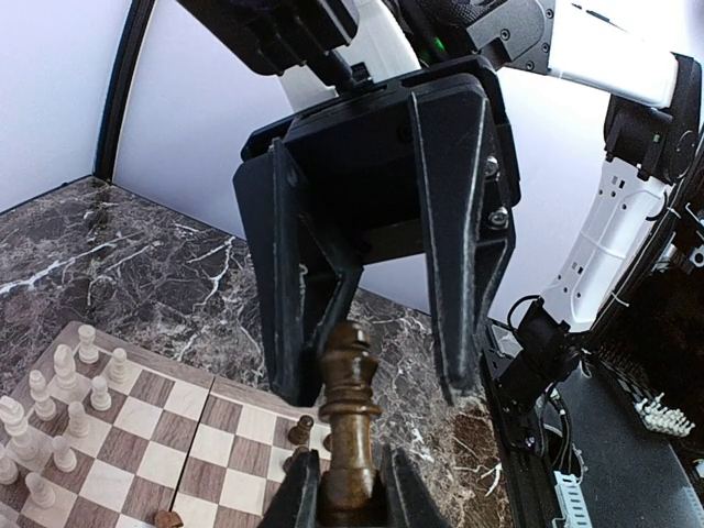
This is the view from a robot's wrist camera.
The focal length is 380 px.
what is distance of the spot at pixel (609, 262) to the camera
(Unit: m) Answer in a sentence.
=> That's 0.330 metres.
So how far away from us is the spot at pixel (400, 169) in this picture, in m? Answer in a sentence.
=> I'd estimate 0.125 metres.
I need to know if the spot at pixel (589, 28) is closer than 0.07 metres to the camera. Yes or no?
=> no
